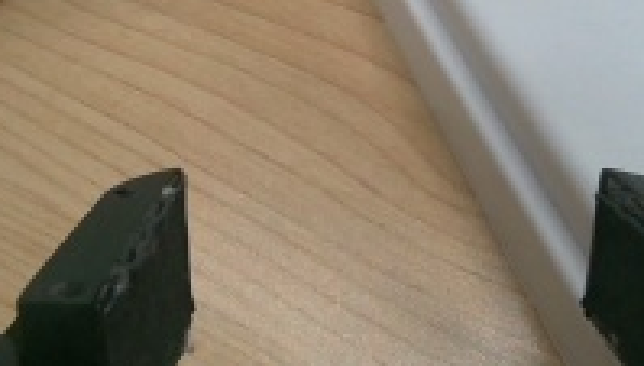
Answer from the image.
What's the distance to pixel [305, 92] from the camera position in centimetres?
17.0

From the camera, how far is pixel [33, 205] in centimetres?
15.9

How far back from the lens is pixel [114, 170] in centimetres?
16.2

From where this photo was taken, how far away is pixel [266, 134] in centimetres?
16.4

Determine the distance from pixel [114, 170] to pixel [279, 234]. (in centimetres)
4.4

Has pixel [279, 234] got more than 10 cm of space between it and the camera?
Yep.

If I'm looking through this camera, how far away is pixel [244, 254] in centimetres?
14.6

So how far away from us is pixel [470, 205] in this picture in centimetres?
14.8

